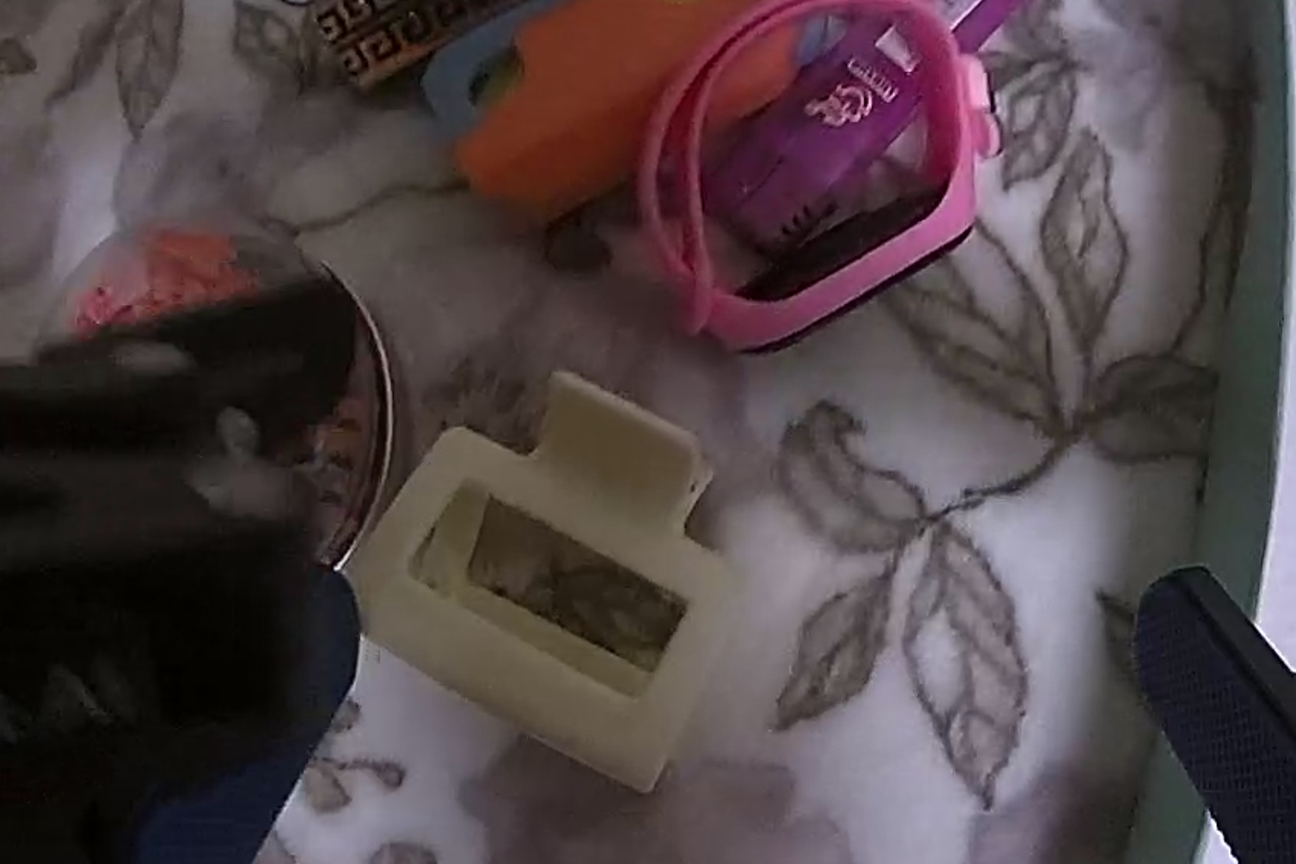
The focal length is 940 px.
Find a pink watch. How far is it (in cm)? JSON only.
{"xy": [844, 261], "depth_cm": 14.5}
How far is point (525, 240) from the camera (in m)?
0.166
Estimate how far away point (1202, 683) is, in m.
0.087
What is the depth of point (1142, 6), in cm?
17.8
